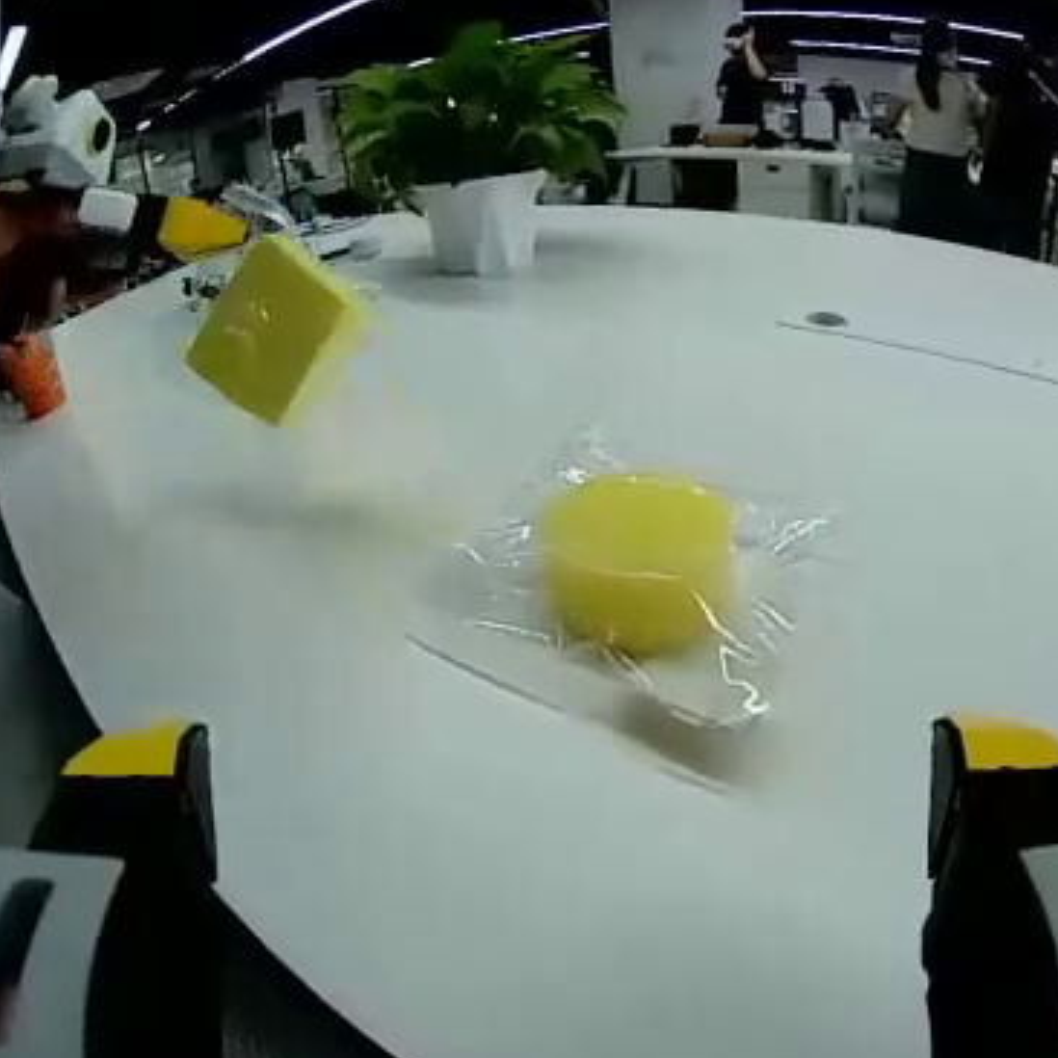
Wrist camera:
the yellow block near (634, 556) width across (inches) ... 3
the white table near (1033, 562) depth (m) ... 0.24
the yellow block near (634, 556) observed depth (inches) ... 9
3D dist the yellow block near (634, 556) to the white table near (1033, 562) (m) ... 0.21
